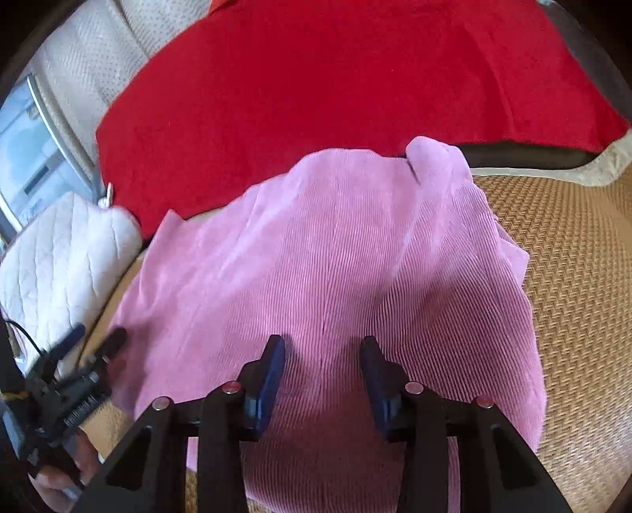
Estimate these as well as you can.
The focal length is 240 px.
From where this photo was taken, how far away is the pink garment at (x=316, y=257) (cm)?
The pink garment at (x=316, y=257) sits about 16.1 cm away.
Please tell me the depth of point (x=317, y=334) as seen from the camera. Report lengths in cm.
Around 13.3 cm.
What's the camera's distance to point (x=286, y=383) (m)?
About 0.120 m.
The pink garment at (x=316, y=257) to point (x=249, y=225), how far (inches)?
Approximately 3.9 in.
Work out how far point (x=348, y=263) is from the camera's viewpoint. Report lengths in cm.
I'd estimate 15.6 cm.
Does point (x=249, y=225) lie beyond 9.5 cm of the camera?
yes
